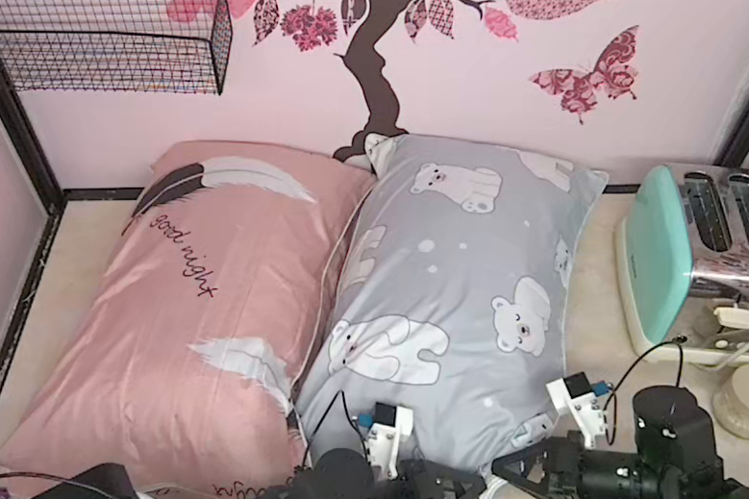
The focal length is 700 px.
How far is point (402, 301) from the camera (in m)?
0.89
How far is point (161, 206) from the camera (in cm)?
103.5
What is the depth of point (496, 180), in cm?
104.5
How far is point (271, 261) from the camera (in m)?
0.96
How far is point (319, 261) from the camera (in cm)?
105.1
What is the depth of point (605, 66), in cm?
111.6
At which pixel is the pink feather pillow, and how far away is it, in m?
(178, 353), 0.844 m
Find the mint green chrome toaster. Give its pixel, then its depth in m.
(711, 253), 0.898 m
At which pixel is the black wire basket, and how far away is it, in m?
(98, 12), 0.961 m
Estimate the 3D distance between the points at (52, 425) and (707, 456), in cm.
72.2
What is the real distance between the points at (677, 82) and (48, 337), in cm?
108.0
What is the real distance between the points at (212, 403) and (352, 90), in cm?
57.2
